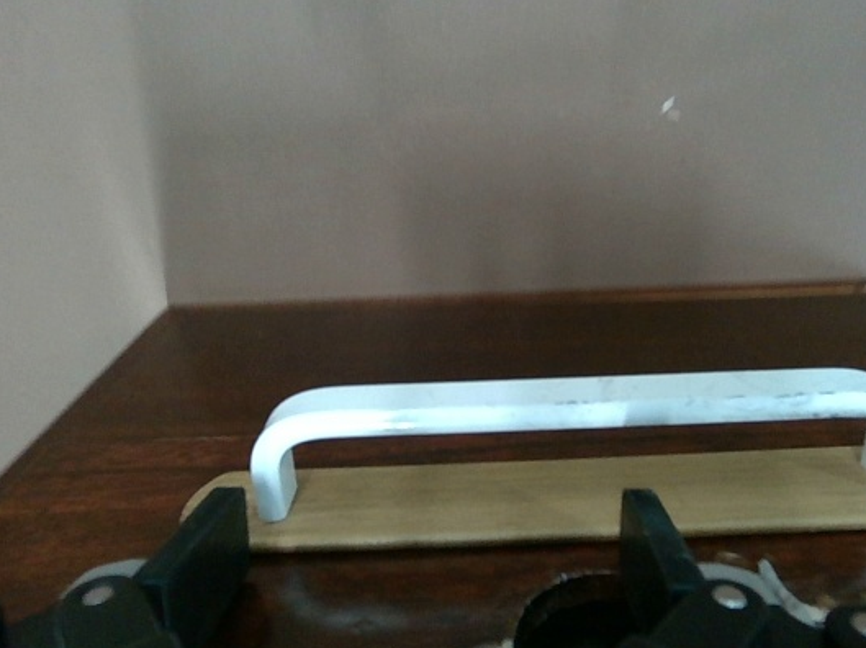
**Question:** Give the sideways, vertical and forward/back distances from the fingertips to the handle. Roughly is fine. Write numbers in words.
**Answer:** Right: four inches, then up: one inch, then back: zero inches.

